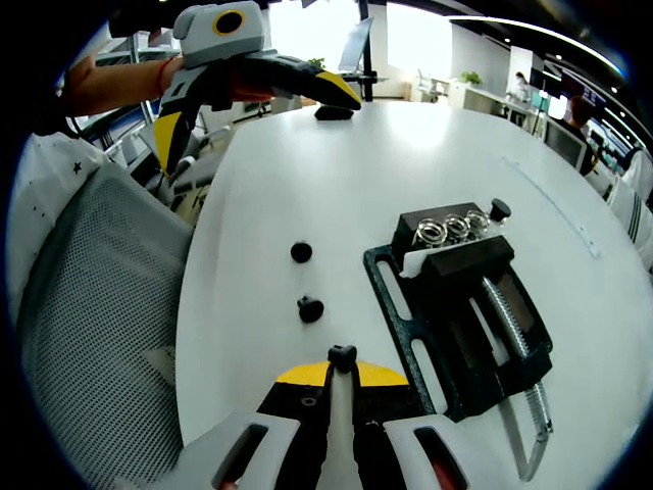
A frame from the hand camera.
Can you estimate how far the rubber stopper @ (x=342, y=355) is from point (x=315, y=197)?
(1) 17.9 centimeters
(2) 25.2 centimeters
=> 1
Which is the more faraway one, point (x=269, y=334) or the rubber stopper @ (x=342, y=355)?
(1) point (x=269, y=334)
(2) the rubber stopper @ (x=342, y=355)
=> 1
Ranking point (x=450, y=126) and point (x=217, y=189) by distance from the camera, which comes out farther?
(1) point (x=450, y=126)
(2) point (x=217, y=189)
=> 1
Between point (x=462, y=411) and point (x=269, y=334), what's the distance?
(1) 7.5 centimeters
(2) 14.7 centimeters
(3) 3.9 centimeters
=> 2
